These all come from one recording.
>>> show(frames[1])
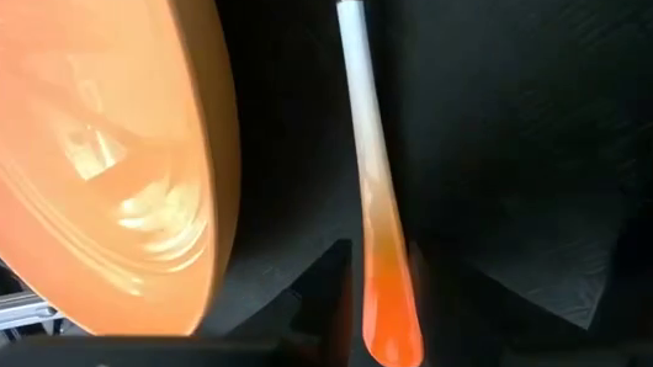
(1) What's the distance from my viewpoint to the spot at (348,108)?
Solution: 10.4 cm.
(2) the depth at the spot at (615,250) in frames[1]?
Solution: 8.3 cm.
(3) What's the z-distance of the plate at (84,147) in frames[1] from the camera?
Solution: 17.9 cm.
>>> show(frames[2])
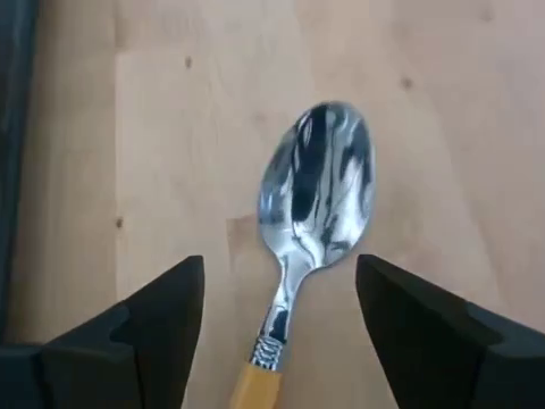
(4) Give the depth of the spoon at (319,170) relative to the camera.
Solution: 13.4 cm.
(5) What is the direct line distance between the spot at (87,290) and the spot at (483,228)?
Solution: 15.1 cm.
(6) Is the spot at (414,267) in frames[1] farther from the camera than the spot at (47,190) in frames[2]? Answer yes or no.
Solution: No.
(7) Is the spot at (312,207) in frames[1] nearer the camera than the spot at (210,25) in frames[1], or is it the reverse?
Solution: The spot at (210,25) in frames[1].
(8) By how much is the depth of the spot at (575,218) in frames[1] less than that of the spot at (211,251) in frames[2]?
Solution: 5.8 cm.
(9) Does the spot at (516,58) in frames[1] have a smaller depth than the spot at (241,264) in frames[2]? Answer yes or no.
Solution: Yes.
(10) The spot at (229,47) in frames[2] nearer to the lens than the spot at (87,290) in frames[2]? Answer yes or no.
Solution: No.
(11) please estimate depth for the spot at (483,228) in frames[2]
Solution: 14.2 cm.
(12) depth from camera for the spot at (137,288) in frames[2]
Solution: 13.9 cm.
